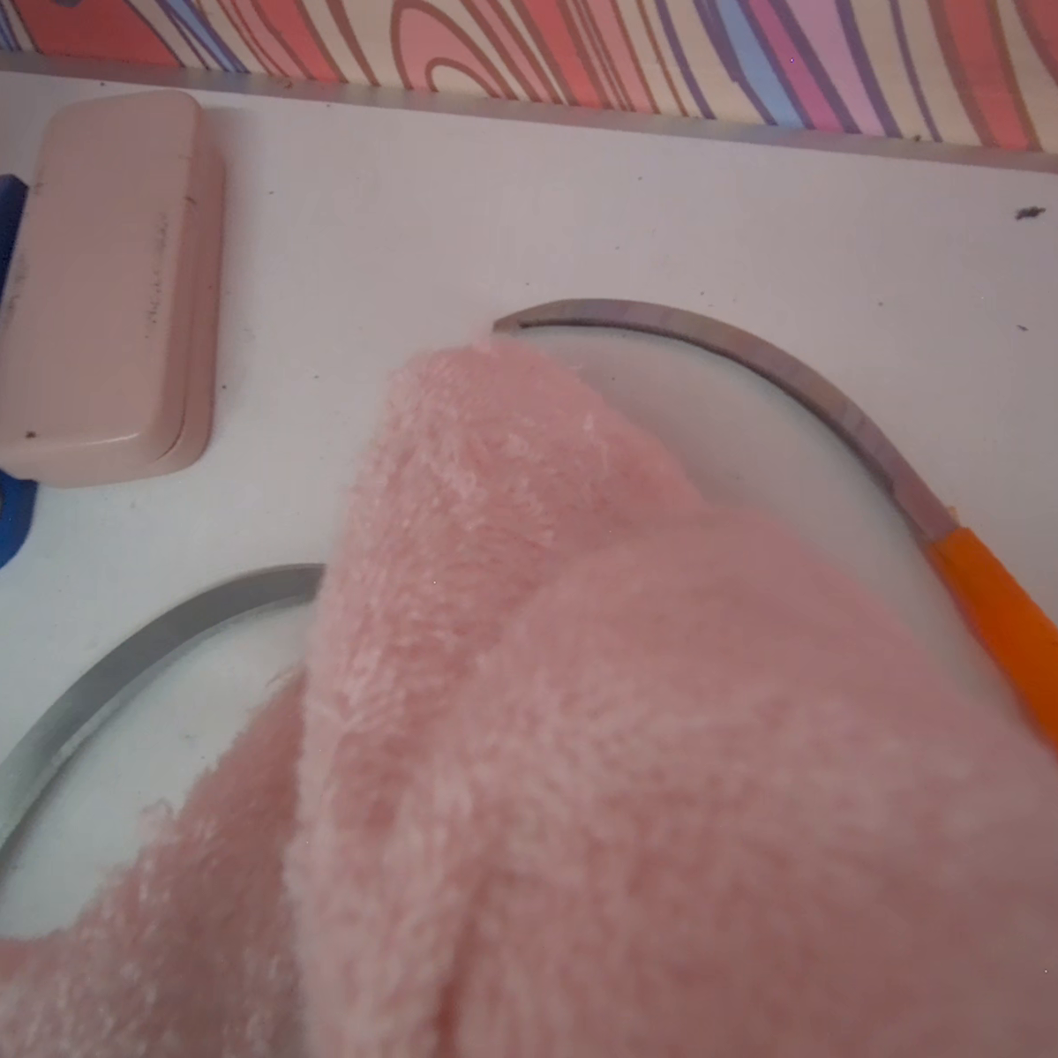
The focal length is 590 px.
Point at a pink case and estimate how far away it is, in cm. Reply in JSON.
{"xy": [101, 355], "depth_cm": 20.8}
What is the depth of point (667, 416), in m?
0.22
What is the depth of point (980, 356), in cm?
21.3
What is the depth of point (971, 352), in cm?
21.5
